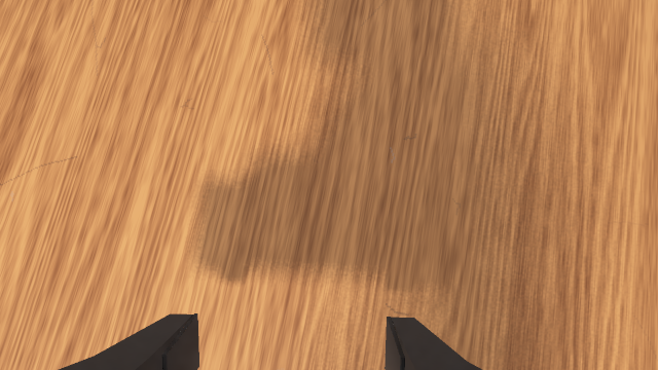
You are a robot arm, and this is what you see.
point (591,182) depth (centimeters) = 14.4
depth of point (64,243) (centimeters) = 15.0
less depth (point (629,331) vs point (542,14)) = point (629,331)
